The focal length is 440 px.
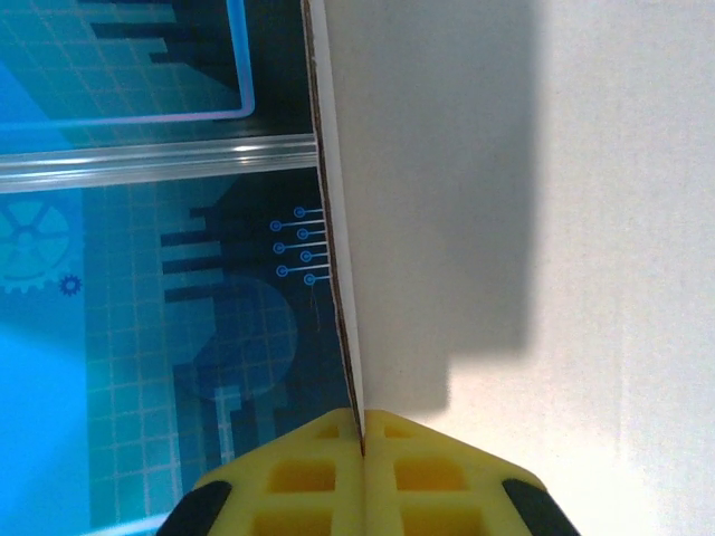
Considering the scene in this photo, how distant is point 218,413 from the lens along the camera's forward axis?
59.5 centimetres

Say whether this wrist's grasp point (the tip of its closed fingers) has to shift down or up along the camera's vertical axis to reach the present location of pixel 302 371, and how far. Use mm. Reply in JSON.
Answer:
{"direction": "down", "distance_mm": 107}

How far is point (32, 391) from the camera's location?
569 millimetres

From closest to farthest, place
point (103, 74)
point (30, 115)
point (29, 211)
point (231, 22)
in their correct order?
1. point (231, 22)
2. point (103, 74)
3. point (30, 115)
4. point (29, 211)

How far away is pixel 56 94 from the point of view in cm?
52.7

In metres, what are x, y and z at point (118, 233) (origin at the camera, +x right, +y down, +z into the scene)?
(-0.354, -0.057, 0.640)

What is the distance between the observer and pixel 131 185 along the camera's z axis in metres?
0.661

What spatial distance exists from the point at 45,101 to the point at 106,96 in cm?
7.2

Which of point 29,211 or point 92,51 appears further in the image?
point 29,211

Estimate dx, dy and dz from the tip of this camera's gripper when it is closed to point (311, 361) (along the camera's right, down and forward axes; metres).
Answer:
(-0.071, 0.094, 0.540)

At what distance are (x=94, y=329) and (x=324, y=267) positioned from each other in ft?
1.093

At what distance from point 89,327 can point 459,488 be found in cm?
66.0

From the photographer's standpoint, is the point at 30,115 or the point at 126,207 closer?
the point at 30,115

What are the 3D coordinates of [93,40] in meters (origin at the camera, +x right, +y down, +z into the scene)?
(-0.286, -0.249, 0.465)

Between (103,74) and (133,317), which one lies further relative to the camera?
(133,317)

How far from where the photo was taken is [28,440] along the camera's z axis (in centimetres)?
55.3

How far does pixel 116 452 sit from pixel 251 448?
173 mm

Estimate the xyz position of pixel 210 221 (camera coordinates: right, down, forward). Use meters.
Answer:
(-0.226, -0.077, 0.665)

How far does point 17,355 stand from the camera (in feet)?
1.895

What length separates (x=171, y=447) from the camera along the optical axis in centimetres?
57.5

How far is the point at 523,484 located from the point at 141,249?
0.673m

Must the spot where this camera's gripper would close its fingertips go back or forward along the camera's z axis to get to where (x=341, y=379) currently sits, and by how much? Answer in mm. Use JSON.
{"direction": "forward", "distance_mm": 539}

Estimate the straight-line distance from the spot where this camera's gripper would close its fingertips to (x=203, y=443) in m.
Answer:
0.567

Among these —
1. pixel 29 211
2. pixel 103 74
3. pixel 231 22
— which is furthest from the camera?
pixel 29 211

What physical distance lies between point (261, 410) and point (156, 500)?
169 millimetres

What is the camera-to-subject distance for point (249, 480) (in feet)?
0.211

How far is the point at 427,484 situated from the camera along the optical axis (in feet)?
0.237
